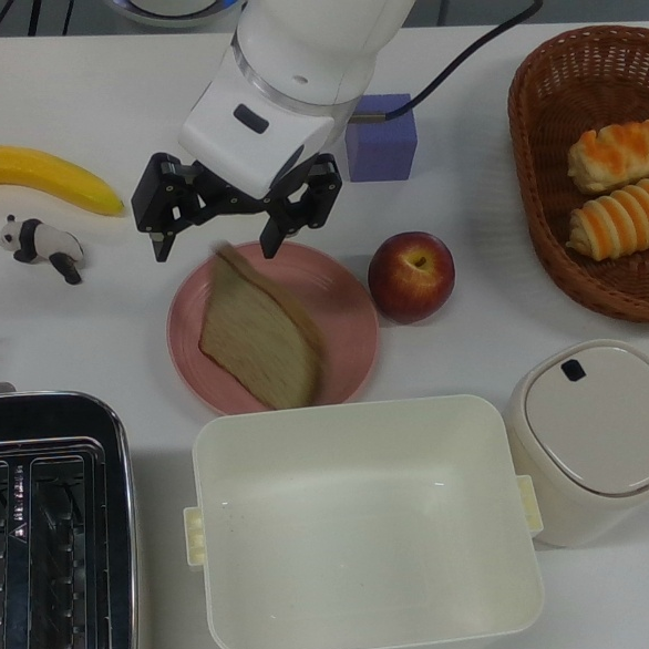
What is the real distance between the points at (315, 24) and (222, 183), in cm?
17.2
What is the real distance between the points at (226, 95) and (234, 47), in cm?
3.5
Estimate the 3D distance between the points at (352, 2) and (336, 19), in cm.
1.3
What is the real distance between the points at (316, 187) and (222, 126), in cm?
16.3
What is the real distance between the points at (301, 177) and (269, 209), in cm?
5.7
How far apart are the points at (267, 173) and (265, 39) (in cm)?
7.5
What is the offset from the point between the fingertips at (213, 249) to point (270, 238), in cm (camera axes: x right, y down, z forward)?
4.6, -0.9, -0.2
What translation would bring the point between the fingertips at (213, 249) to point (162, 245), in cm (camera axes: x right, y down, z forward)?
-3.7, 0.2, -3.5
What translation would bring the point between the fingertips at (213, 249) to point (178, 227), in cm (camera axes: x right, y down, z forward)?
-2.3, -0.7, -6.0
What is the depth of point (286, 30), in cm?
55.3
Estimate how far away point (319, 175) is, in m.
0.72
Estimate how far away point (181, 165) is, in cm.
68.5
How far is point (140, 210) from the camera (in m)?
0.72
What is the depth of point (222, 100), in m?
0.58
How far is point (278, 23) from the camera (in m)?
0.56
